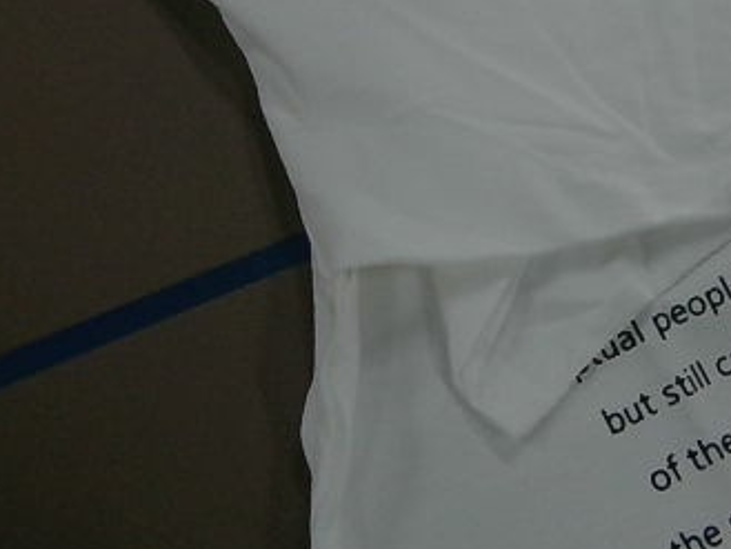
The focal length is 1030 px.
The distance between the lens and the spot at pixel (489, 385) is 30.2 centimetres.
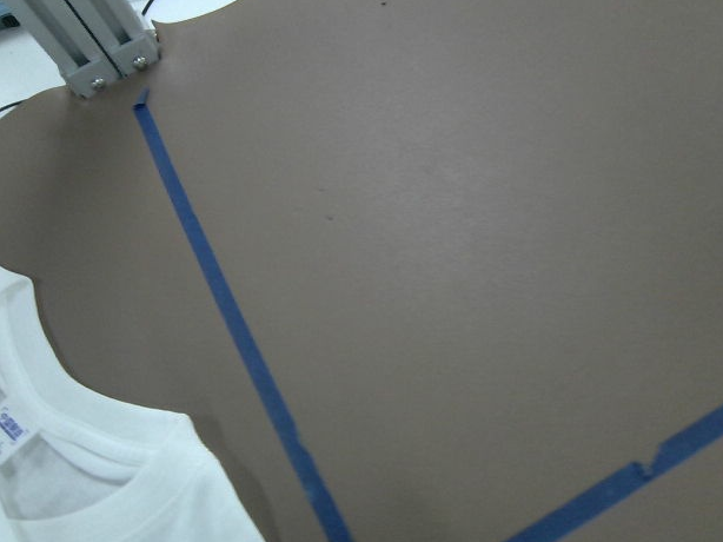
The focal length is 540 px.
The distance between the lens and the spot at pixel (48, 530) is 26.1 centimetres.
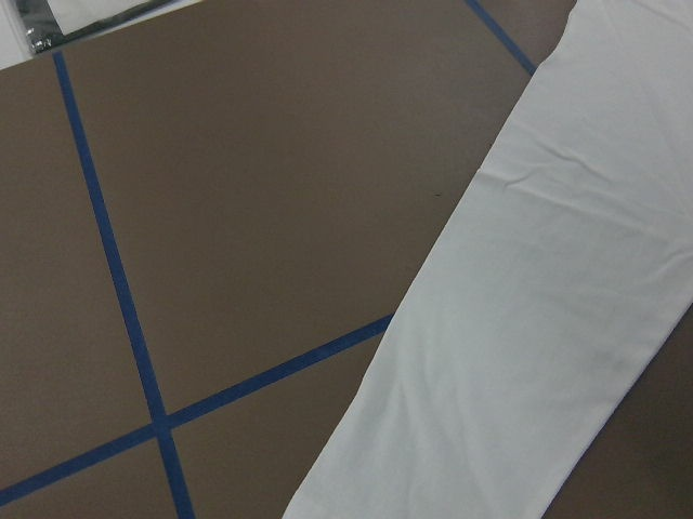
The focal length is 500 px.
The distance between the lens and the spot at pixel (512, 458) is 32.5 centimetres.
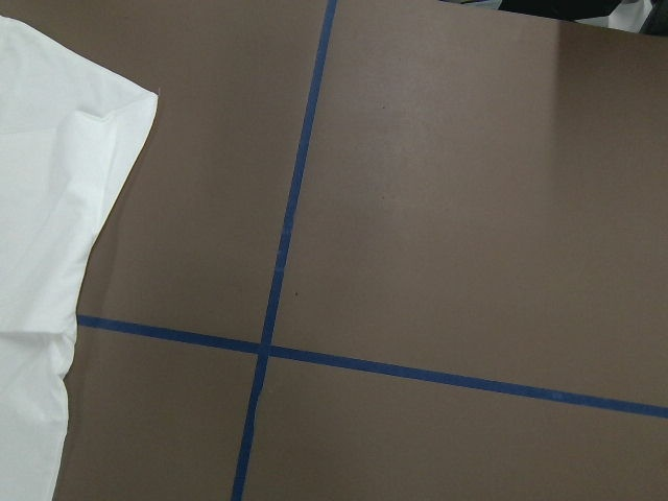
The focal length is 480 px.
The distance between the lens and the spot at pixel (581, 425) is 44.9 centimetres.
